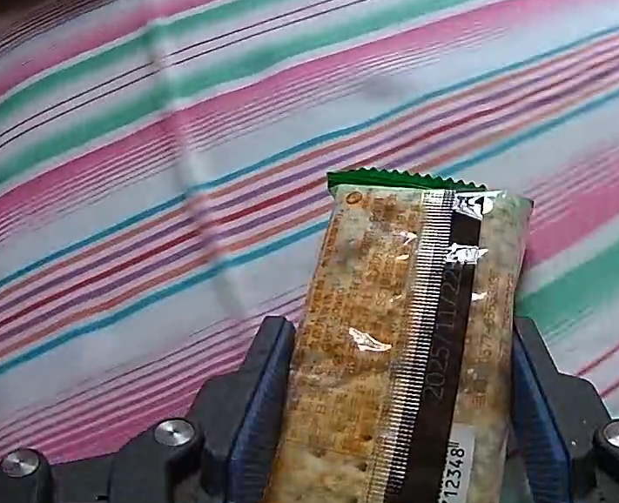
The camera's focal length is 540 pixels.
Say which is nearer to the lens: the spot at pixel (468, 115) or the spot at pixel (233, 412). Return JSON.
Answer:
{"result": "spot at pixel (233, 412)"}
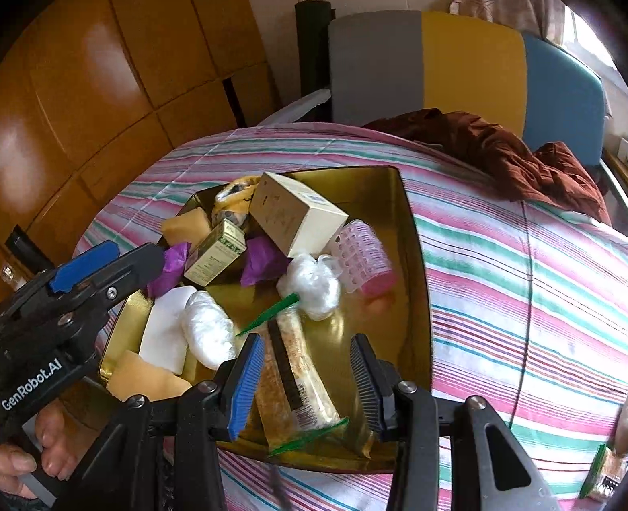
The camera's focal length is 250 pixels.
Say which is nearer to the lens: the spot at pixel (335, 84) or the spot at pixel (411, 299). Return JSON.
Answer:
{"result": "spot at pixel (411, 299)"}
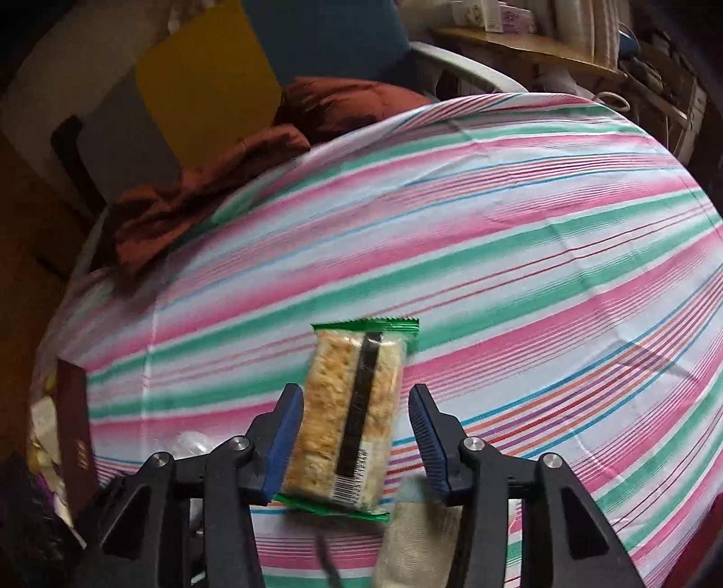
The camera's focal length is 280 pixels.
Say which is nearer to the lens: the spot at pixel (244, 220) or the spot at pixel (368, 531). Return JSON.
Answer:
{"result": "spot at pixel (368, 531)"}
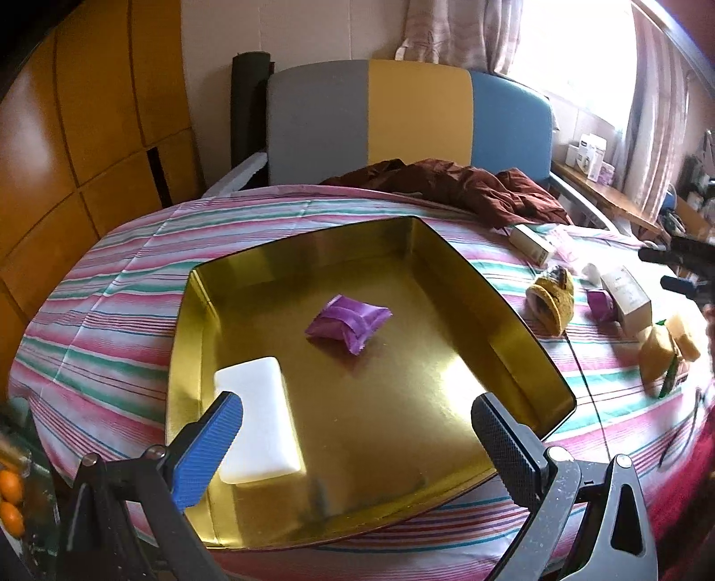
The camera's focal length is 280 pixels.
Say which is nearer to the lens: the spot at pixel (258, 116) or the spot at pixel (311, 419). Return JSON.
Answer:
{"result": "spot at pixel (311, 419)"}
